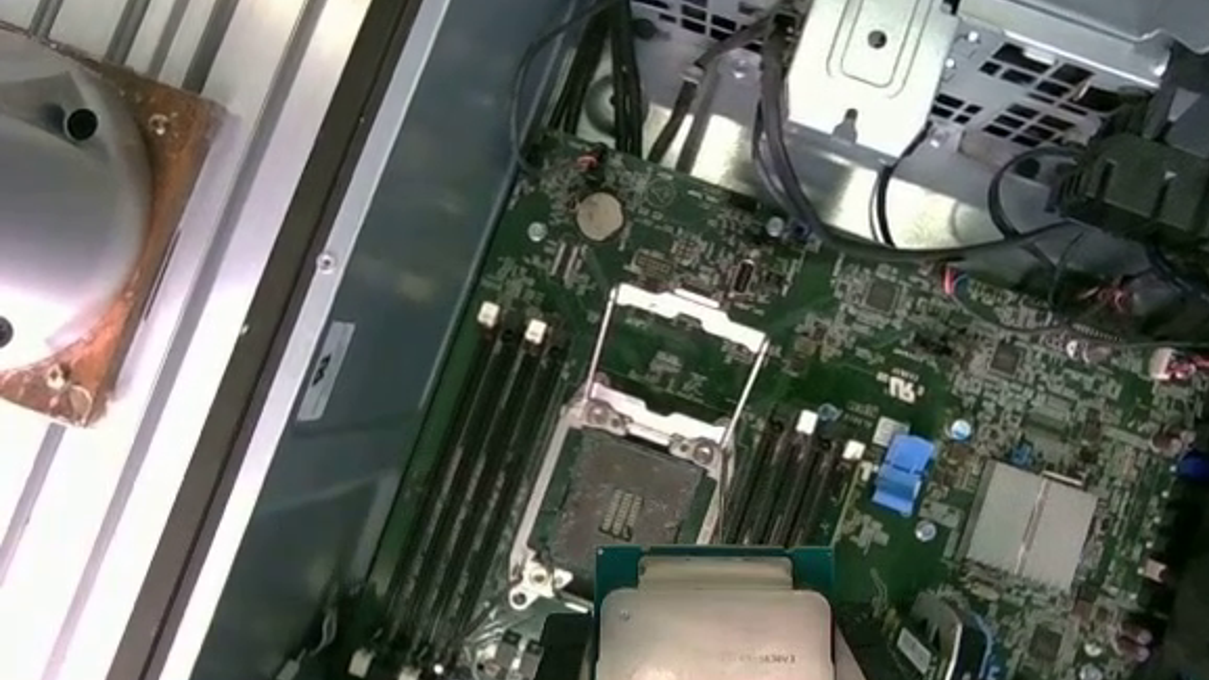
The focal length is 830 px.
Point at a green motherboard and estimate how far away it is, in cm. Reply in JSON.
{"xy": [820, 356], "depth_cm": 34.8}
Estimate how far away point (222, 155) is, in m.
0.38
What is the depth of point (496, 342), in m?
0.34
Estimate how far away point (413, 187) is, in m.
0.24
